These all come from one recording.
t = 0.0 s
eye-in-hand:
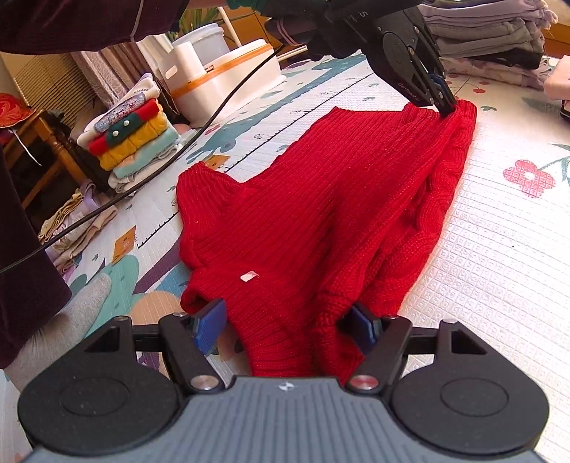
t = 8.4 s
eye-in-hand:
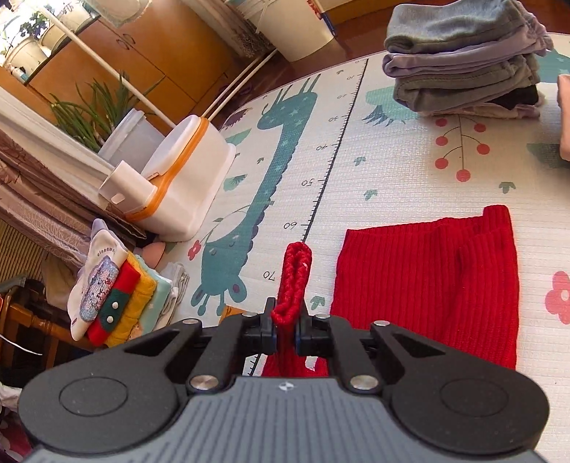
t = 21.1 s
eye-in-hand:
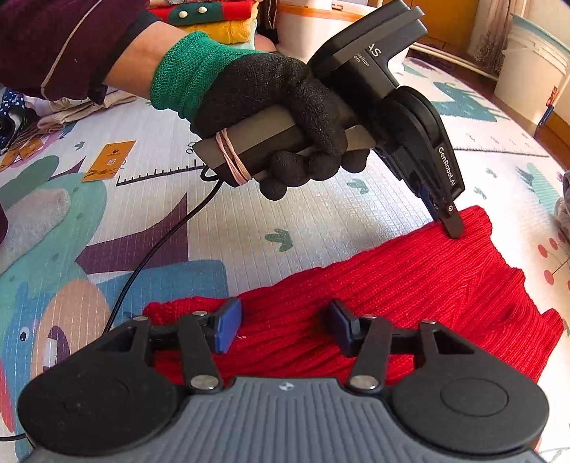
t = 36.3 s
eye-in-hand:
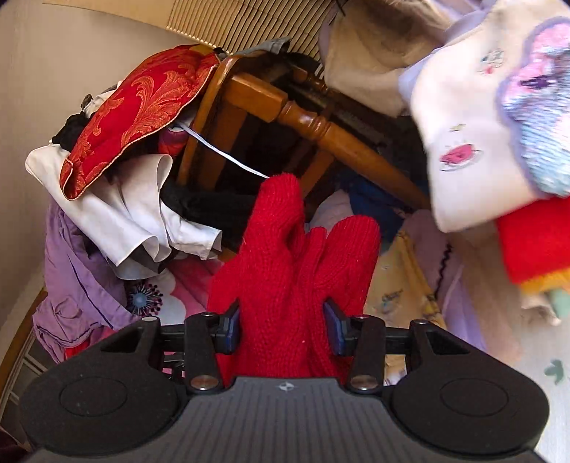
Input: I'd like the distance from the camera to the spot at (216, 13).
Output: 581 millimeters.
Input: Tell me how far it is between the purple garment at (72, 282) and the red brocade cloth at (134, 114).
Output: 308 millimeters.
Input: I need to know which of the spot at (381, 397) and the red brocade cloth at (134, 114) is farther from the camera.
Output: The red brocade cloth at (134, 114).
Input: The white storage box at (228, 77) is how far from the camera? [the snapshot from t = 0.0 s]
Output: 746 millimeters.
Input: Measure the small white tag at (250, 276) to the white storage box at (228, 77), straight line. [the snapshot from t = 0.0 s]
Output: 765 millimeters.
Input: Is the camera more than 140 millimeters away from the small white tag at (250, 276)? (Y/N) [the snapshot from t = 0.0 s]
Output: Y.
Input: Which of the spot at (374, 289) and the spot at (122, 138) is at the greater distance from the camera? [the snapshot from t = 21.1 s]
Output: The spot at (122, 138).
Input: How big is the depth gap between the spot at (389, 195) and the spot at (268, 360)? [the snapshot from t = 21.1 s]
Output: 139 millimeters.
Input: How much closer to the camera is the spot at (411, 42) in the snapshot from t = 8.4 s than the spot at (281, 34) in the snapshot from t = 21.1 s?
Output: 321 millimeters.
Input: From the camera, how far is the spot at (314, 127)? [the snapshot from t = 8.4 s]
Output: 640 millimeters.
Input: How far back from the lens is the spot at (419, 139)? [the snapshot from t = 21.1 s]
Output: 136 millimeters.
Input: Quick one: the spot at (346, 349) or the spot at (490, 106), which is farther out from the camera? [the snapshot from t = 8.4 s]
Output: The spot at (490, 106).
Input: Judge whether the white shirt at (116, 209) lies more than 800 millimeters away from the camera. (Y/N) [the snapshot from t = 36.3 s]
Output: N.
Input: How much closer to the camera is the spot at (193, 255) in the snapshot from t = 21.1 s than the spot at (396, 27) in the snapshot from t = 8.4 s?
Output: 95 millimeters.
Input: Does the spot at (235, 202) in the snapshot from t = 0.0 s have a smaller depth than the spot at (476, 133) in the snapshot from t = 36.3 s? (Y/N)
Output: N.
